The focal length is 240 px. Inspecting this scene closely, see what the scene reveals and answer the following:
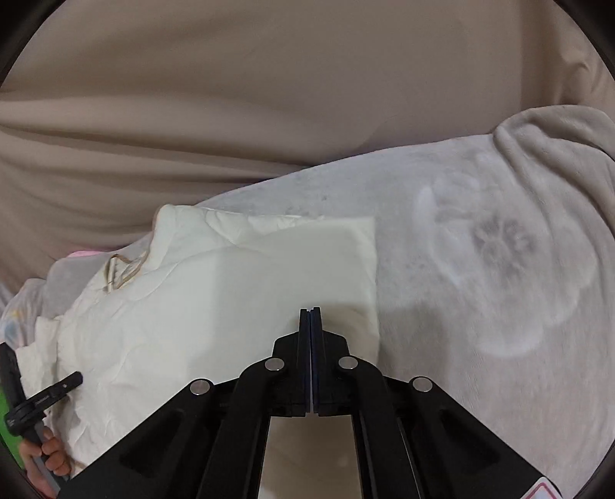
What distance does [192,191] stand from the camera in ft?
0.910

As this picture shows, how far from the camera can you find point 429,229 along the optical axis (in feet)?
0.592

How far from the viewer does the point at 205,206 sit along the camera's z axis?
27.3 centimetres

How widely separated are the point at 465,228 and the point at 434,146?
122 millimetres

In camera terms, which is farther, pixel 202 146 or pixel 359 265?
pixel 202 146

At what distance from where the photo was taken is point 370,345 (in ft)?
0.477

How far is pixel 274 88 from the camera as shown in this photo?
0.594 ft

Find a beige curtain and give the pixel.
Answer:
(230,96)

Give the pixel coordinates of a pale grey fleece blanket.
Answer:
[500,269]

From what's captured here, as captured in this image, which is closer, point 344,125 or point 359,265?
point 359,265

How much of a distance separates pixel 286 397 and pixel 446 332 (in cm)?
12.0

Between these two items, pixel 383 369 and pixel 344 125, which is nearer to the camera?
pixel 383 369

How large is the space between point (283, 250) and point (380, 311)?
0.288ft

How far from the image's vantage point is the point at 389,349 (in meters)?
0.143

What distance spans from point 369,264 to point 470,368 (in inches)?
4.25

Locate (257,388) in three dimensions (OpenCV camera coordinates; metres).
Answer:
(-0.016, 0.042, 0.065)

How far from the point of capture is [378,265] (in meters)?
0.177

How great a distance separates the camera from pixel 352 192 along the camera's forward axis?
0.732 feet

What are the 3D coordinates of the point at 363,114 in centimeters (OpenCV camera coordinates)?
(5.7, -15.1, 21.4)
